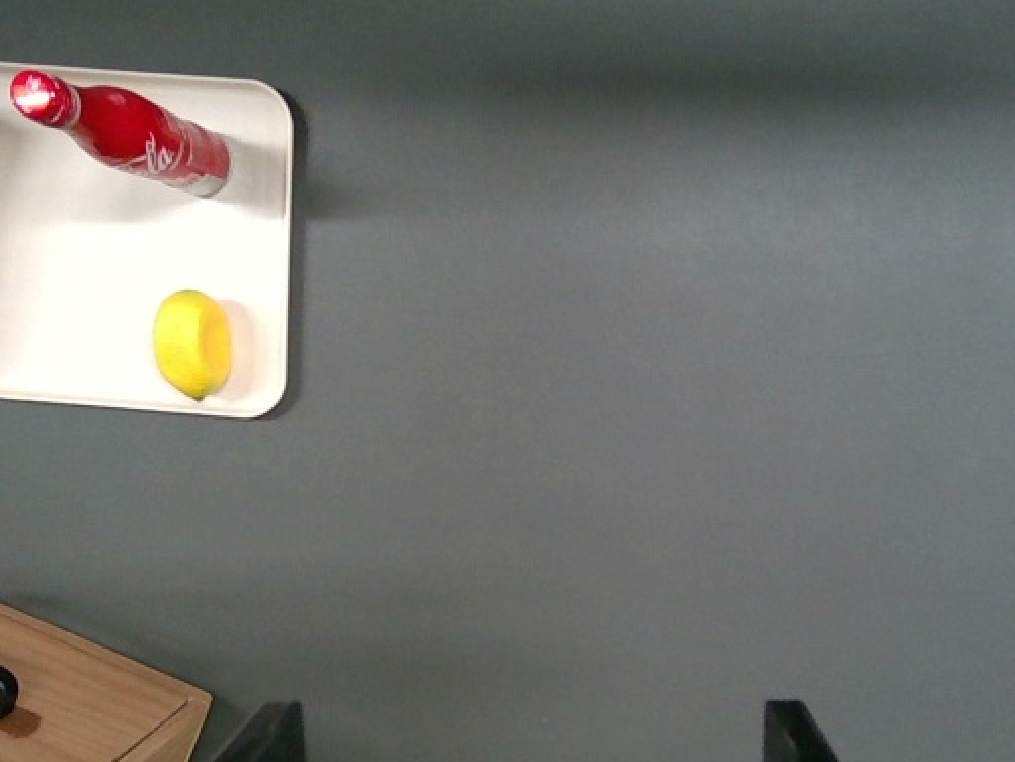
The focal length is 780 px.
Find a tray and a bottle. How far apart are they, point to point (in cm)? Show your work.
Tray: pixel (67, 252), depth ~ 63.5 cm
Bottle: pixel (116, 126), depth ~ 49.1 cm
Gap in the image plane ~ 13.2 cm
Depth gap = 63.5 - 49.1 = 14.4 cm
Straight-line distance = sqrt(gap in the image plane**2 + depth gap**2) = sqrt(13.2**2 + 14.4**2) = 19.5 cm
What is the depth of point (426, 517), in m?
0.656
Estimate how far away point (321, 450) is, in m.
0.651
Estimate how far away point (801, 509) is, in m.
0.648
